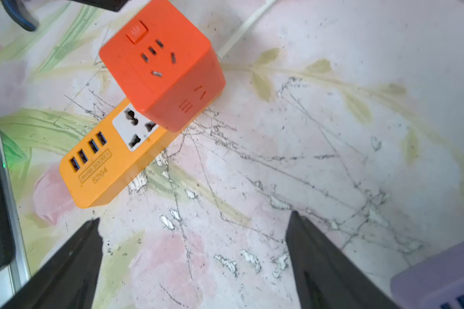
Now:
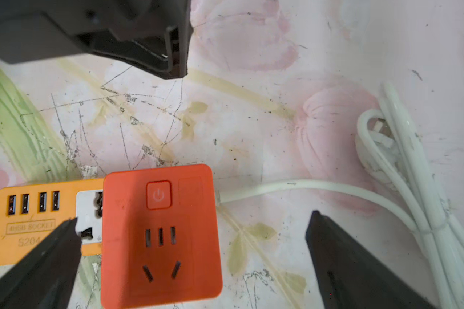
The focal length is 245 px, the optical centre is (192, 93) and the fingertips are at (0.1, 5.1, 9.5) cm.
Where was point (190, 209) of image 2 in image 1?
[162, 22]
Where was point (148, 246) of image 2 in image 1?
[147, 61]
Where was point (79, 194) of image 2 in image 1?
[114, 121]
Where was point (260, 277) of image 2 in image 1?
[290, 84]
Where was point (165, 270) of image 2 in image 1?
[166, 64]
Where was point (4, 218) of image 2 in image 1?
[75, 174]
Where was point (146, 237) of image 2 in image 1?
[143, 57]
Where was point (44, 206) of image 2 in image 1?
[96, 147]
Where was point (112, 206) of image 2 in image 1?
[112, 61]
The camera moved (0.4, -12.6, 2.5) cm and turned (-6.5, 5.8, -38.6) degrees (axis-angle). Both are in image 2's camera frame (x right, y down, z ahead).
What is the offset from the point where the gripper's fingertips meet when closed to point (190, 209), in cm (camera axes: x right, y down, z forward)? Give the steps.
In image 1: (162, 22)
Lens distortion: small
With the camera's turn undone = (162, 22) rotated by (6.5, -5.8, 38.6) degrees = (200, -20)
Disparity in y = -20 - 209 = -229 px
Pixels from centre = -20 - 93 = -113 px
Depth = (focal length · move down - pixels from centre · move ahead) / disparity = (245 · (-12.6) - (-113) · 2.5) / (-229) = (-3087 - (-282.5)) / (-229) = -2804.5 / (-229) = 12.2 cm
Right of the camera ≈ -0.1 cm
Down from the camera ≈ 5.4 cm
From the fingertips = (right, down, depth) - fingertips = (-0.1, 5.4, 12.2) - (0.1, 5.1, 9.5) = (-0.2, 0.3, 2.7) cm
Would the fingertips close on that exact spot? no
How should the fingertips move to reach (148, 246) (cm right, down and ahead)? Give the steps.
In image 1: (147, 61)
Lens distortion: small
With the camera's turn undone = (147, 61) rotated by (6.5, -5.8, 38.6) degrees = (162, 3)
Disparity in y = 3 - 246 = -243 px
Pixels from centre = 3 - 93 = -90 px
Depth = (focal length · move down - pixels from centre · move ahead) / disparity = (245 · (-12.6) - (-90) · 2.5) / (-243) = (-3087 - (-225)) / (-243) = -2862 / (-243) = 11.8 cm
Right of the camera ≈ -2.1 cm
Down from the camera ≈ 6.9 cm
From the fingertips = (right, down, depth) - fingertips = (-2.1, 6.9, 11.8) - (0.1, 5.1, 9.5) = (-2.2, 1.8, 2.3) cm
Would the fingertips close on that exact spot? no
